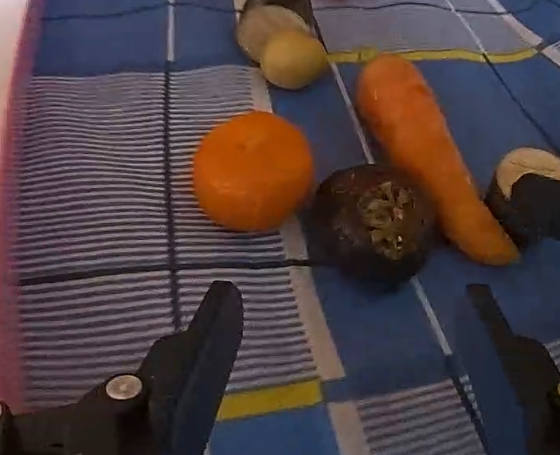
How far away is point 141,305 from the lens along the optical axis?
0.15 meters

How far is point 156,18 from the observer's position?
0.23m

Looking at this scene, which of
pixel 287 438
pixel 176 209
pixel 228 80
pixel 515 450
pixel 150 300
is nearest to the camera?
pixel 515 450

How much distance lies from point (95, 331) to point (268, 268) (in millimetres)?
60

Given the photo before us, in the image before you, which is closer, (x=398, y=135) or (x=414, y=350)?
(x=414, y=350)

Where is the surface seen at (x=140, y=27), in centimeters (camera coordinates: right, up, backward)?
(-7.5, 10.0, -23.0)

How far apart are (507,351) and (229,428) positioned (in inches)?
3.19

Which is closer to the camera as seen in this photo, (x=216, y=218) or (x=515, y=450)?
(x=515, y=450)

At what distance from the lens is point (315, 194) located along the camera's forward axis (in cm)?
18.0

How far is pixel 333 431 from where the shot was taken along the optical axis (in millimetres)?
131

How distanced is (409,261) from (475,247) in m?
0.03

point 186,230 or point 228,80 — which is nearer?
point 186,230

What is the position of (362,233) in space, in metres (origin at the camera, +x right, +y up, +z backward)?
(0.026, -0.002, -0.150)

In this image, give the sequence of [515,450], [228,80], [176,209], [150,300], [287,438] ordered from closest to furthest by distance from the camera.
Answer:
[515,450] < [287,438] < [150,300] < [176,209] < [228,80]

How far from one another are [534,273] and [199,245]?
123mm

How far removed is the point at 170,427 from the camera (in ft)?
0.25

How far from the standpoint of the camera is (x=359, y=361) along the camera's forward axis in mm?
145

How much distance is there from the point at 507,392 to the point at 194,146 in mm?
148

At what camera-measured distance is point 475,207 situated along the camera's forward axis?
0.544ft

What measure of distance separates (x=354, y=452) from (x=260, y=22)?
6.87 inches

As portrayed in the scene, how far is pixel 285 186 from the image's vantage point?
6.21 inches

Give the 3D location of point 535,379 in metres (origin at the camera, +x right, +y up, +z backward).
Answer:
(0.044, -0.028, -0.076)

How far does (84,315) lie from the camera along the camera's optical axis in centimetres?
14.6
